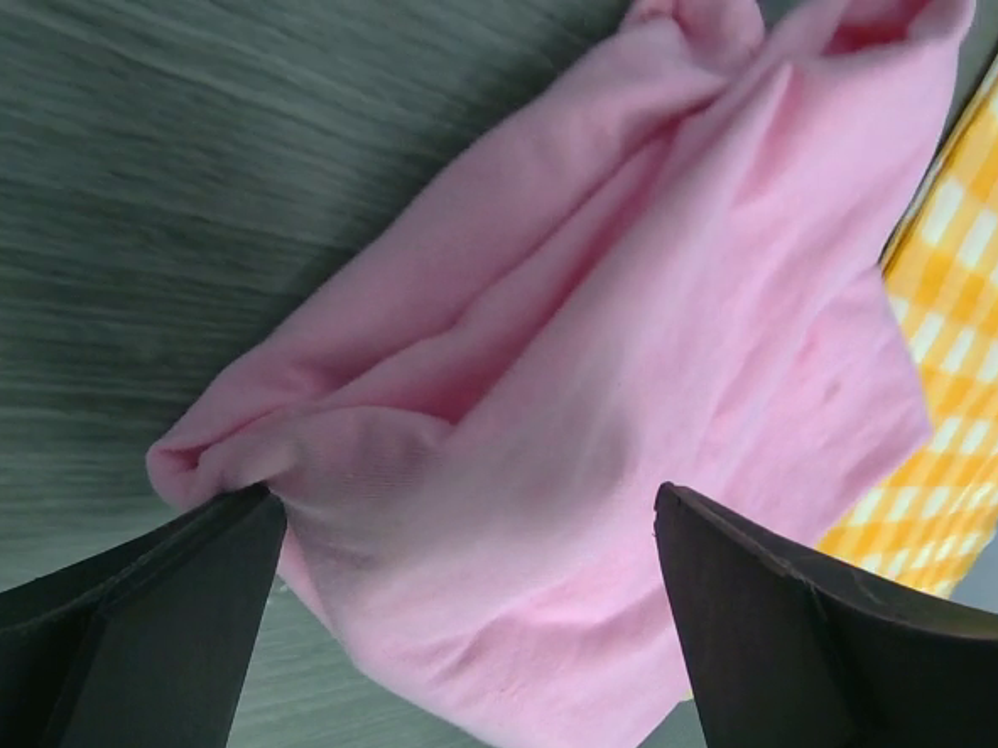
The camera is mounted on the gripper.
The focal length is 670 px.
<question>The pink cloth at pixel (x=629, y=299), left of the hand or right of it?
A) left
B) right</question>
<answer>B</answer>
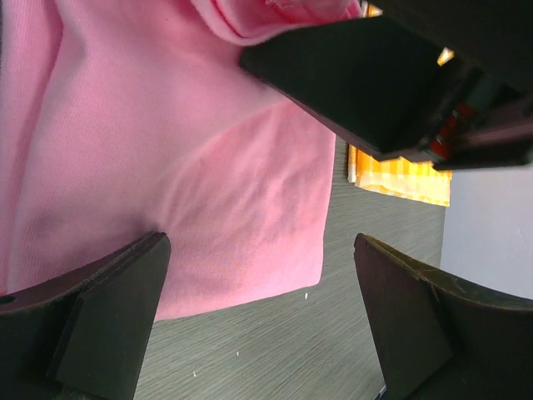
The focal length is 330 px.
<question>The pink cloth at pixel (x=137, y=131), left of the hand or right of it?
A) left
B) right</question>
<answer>A</answer>
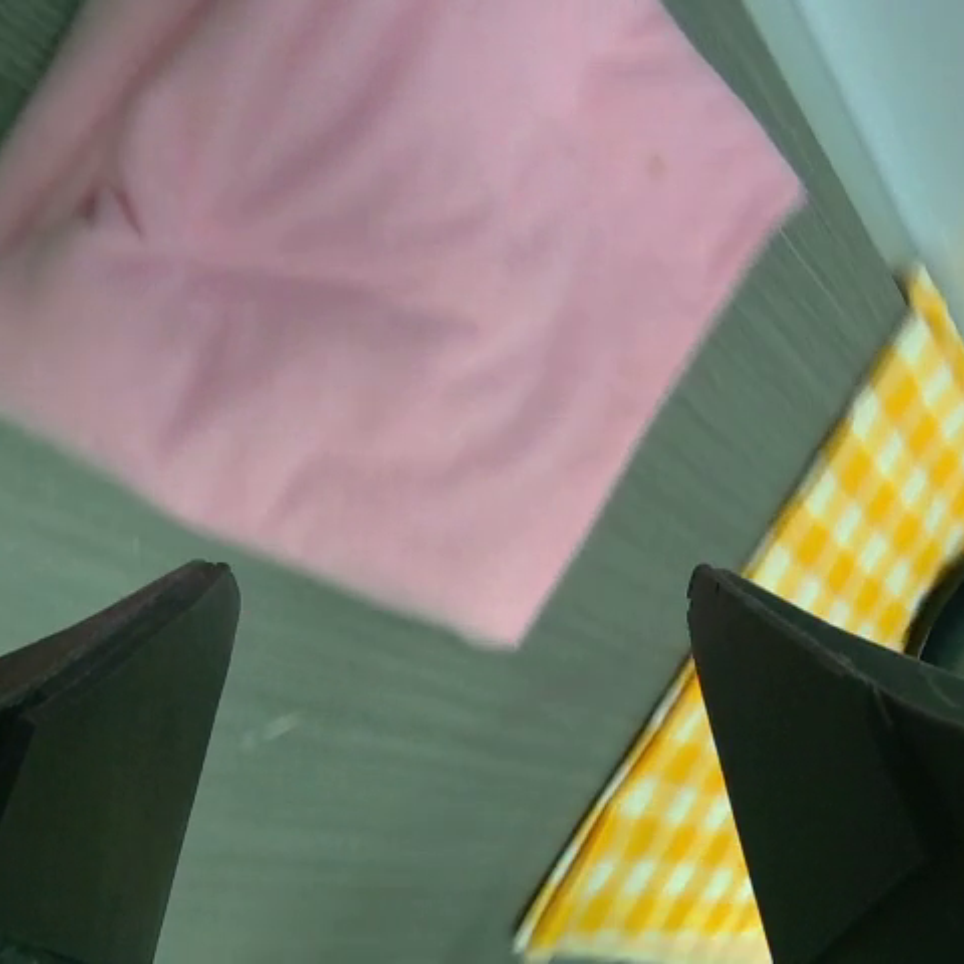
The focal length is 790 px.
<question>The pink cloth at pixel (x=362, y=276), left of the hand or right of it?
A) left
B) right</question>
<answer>A</answer>
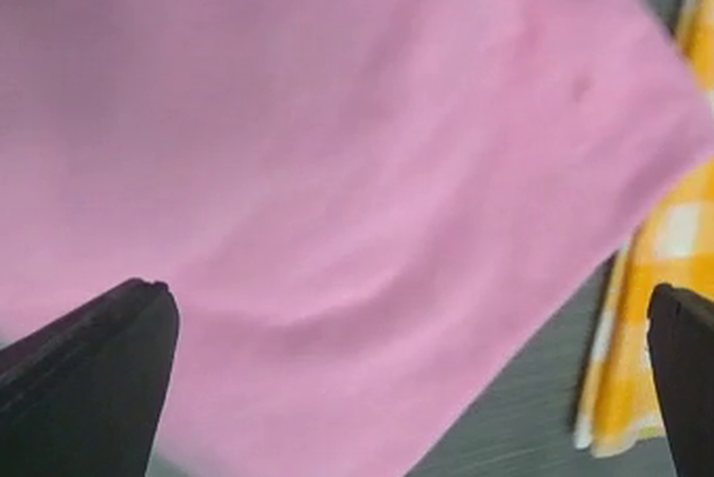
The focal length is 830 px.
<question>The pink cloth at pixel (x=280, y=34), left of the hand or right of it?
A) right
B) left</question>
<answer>B</answer>
